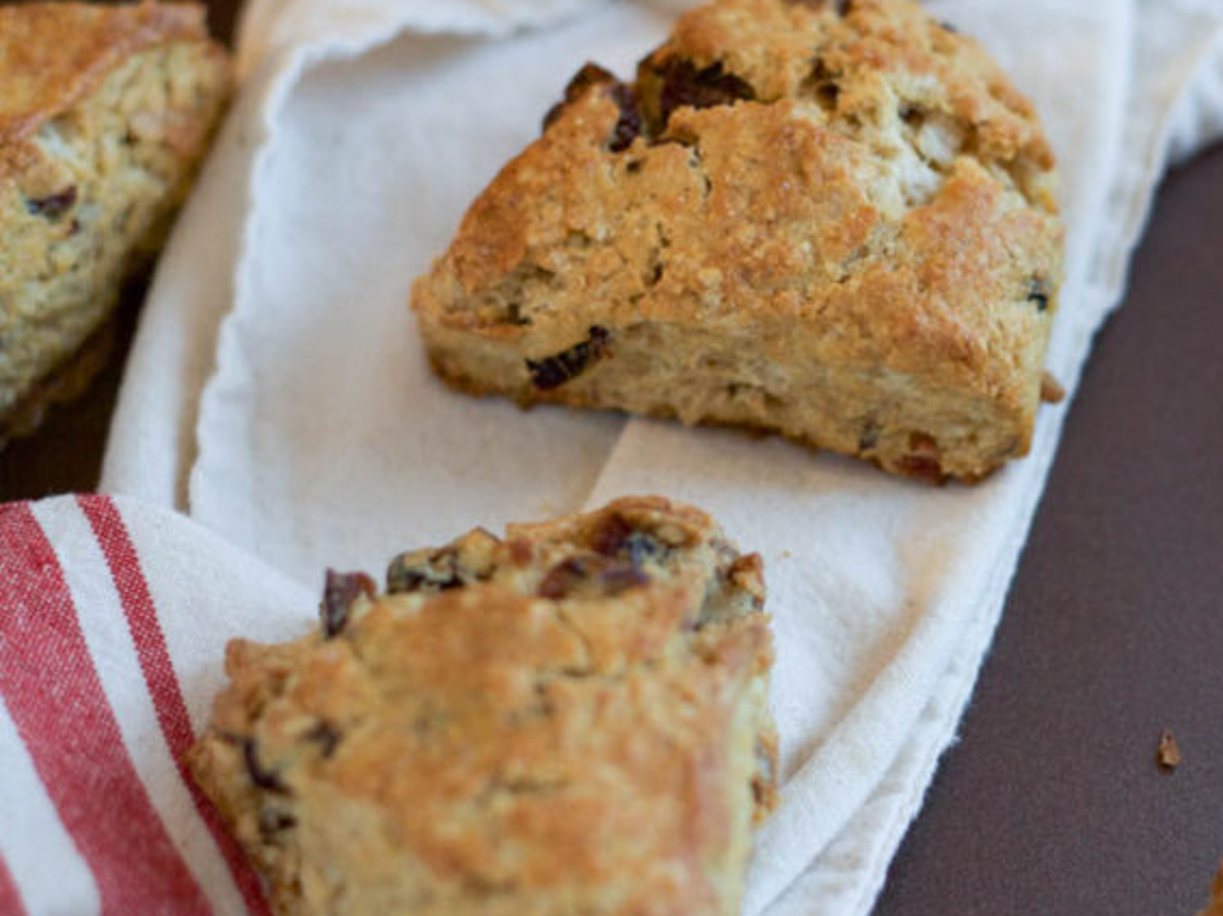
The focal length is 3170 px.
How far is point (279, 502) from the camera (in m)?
0.451
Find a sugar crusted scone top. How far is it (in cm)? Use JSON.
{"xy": [776, 167], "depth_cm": 44.6}
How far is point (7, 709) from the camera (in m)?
0.410
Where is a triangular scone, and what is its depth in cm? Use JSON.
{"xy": [526, 837], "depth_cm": 38.3}
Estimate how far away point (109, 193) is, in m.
0.458
